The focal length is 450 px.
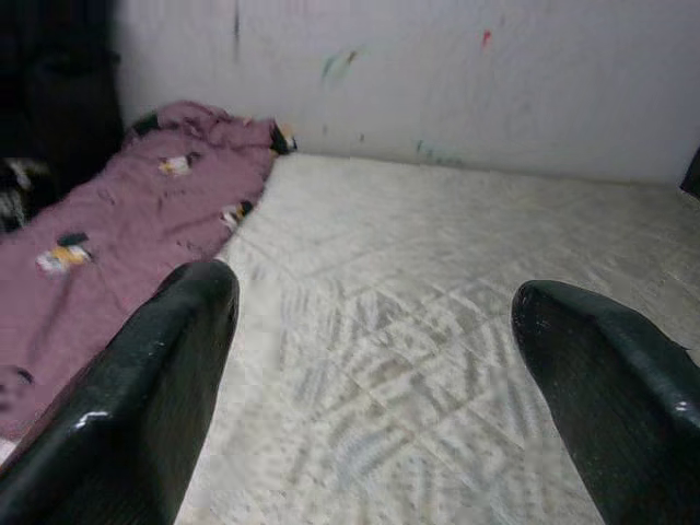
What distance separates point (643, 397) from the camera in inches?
2.39

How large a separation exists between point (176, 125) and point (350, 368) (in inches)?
40.16

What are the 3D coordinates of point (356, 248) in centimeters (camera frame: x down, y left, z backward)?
(-2.9, -0.7, -92.4)

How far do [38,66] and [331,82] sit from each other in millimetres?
728

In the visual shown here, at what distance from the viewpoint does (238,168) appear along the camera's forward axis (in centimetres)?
116.6

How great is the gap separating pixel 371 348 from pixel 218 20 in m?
1.08

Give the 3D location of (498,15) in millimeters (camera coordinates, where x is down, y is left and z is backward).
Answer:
(-672, -396, -1202)

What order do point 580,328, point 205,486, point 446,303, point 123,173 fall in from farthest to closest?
1. point 123,173
2. point 446,303
3. point 205,486
4. point 580,328

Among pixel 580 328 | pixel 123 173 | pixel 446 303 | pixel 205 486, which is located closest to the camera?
pixel 580 328

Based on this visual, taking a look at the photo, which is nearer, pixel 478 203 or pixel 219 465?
pixel 219 465

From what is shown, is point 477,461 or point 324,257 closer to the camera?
point 477,461

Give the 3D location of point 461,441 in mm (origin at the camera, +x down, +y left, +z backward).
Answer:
(220, -133, -546)

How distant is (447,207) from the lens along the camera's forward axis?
1.14 meters

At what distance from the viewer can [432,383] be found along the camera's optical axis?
2.048 feet

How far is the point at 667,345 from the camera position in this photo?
0.07 metres

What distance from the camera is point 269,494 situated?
1.565 ft

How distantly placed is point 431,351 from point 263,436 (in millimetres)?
279

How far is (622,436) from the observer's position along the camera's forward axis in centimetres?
6.5

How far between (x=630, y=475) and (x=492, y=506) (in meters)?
0.49

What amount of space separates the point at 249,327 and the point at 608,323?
0.67 m

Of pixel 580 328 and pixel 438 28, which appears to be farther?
pixel 438 28

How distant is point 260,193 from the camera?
1111 millimetres

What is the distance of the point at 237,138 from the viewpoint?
1.30 meters
